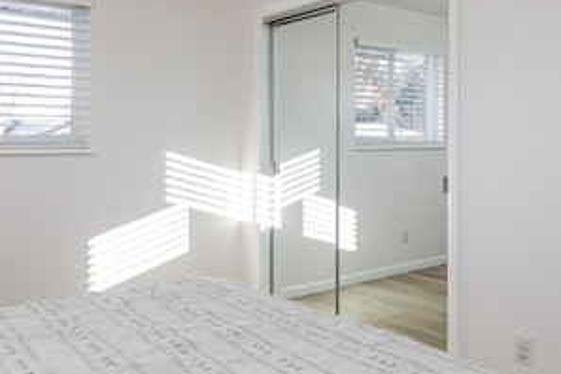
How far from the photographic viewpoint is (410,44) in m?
3.24

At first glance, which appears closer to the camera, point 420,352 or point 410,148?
point 420,352

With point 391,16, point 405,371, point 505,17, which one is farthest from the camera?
point 391,16

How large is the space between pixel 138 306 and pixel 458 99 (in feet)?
5.87

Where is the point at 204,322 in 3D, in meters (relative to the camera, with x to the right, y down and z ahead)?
(-0.25, 0.43, 1.88)

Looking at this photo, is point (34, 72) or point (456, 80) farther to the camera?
point (34, 72)

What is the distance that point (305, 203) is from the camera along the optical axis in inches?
154

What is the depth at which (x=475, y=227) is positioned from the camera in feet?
9.17

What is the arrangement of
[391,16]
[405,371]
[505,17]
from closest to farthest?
[405,371] < [505,17] < [391,16]

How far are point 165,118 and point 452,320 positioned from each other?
86.4 inches

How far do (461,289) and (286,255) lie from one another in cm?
147

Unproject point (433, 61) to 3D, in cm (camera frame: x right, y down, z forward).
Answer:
(83, -69, 311)

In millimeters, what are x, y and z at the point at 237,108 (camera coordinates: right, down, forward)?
(-328, -592, 4229)

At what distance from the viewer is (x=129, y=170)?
371cm

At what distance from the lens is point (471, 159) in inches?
110

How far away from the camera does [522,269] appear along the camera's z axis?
2.63 meters

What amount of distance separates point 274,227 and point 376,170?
901 mm

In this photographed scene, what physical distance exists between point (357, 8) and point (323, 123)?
767 mm

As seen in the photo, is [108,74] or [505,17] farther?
[108,74]

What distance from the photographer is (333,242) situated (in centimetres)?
378

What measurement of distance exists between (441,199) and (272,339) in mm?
1642

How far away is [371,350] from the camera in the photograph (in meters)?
1.63

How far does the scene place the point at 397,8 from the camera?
3.27 metres
